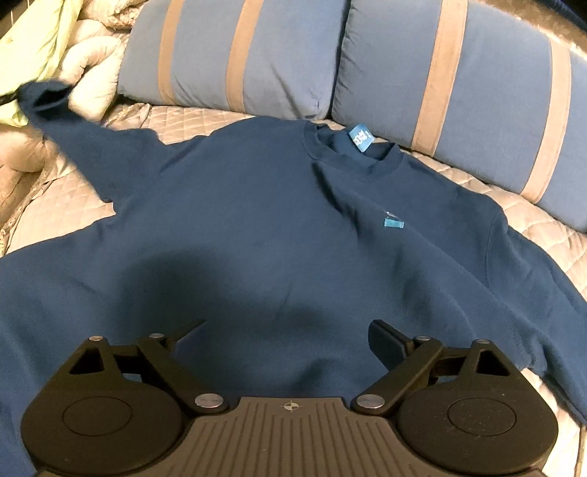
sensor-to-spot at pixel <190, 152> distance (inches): 14.7
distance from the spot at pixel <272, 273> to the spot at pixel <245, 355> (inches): 3.1
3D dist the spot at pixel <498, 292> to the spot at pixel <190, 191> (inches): 14.5
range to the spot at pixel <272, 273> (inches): 9.6
